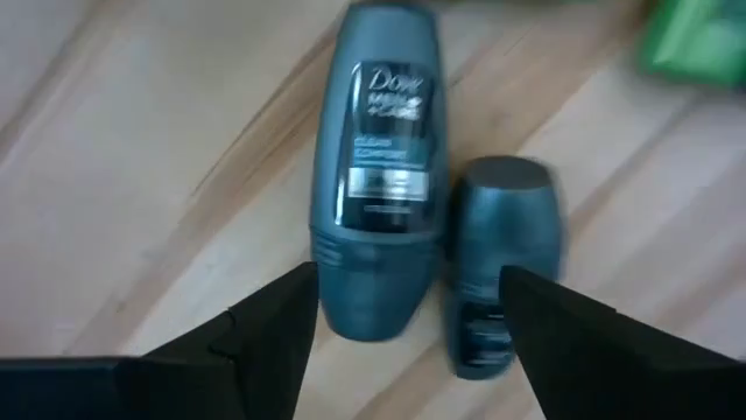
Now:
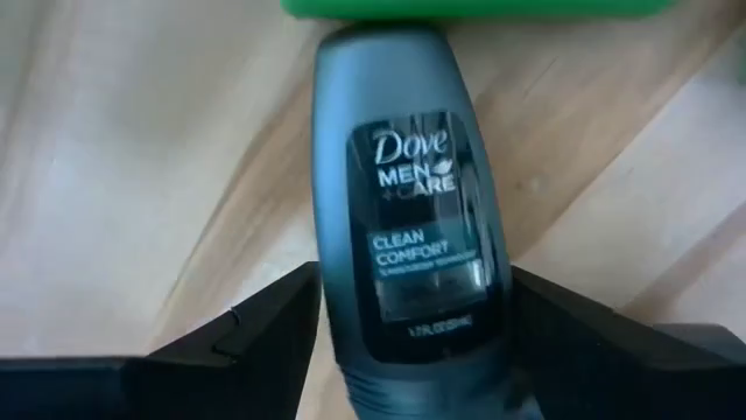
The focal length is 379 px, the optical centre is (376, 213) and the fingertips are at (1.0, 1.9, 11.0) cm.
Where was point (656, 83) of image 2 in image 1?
[582, 65]
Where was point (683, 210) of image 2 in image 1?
[595, 158]
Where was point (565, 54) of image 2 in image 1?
[528, 35]
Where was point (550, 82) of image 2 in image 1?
[517, 52]
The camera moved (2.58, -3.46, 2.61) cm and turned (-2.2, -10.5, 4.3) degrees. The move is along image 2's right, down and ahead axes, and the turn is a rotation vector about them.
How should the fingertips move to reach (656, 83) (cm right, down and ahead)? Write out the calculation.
In image 1: (582, 65)
Lens distortion: small
Corrected for the turn = (582, 65) rotated by (2.2, 10.5, -4.3) degrees = (673, 7)
Parallax in y = 7 - 83 = -76 px
Pixels from centre = 7 - 213 = -206 px
Depth = (focal length * move down - pixels from centre * move ahead) / parallax = (379 * (-3.46) - (-206) * 2.61) / (-76) = (-1311.34 - (-537.66)) / (-76) = -773.68 / (-76) = 10.2 cm
Right of the camera ≈ 7.7 cm
Down from the camera ≈ -3.6 cm
Offset = (right, down, depth) - fingertips = (7.7, -3.6, 10.2) - (1.0, 1.9, 11.0) = (6.7, -5.5, -0.8) cm
Between the fingers? no
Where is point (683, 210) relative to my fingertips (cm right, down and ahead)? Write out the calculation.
In image 1: (595, 158)
Lens distortion: small
Corrected for the turn = (595, 158) rotated by (2.2, 10.5, -4.3) degrees = (696, 113)
Parallax in y = 113 - 210 = -97 px
Pixels from centre = 113 - 213 = -100 px
Depth = (focal length * move down - pixels from centre * move ahead) / parallax = (379 * (-3.46) - (-100) * 2.61) / (-97) = (-1311.34 - (-261)) / (-97) = -1050.34 / (-97) = 10.8 cm
Right of the camera ≈ 8.9 cm
Down from the camera ≈ -0.1 cm
Offset = (right, down, depth) - fingertips = (8.9, -0.1, 10.8) - (1.0, 1.9, 11.0) = (7.9, -2.0, -0.2) cm
Between the fingers? no
